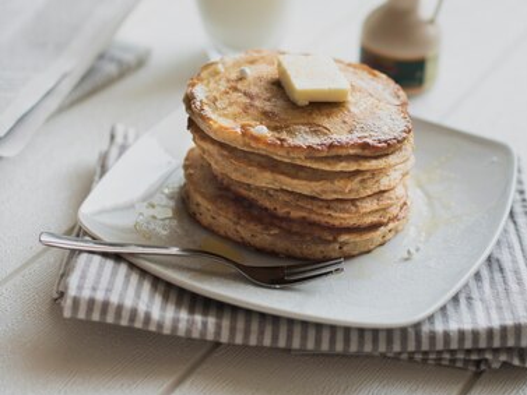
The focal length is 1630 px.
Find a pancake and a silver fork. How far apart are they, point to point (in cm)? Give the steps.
Pancake: pixel (273, 226), depth ~ 93.8 cm
Silver fork: pixel (246, 270), depth ~ 92.4 cm
Difference across the image ~ 2.8 cm
Depth difference = 93.8 - 92.4 = 1.4 cm
Distance = sqrt(difference across the image**2 + depth difference**2) = sqrt(2.8**2 + 1.4**2) = 3.1 cm
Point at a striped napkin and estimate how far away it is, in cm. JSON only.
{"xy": [441, 338], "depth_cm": 89.9}
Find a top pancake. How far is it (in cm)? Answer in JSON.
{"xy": [294, 123], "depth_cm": 94.6}
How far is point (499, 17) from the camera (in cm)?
130.8
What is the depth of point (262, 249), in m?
0.946
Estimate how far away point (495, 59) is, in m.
1.242
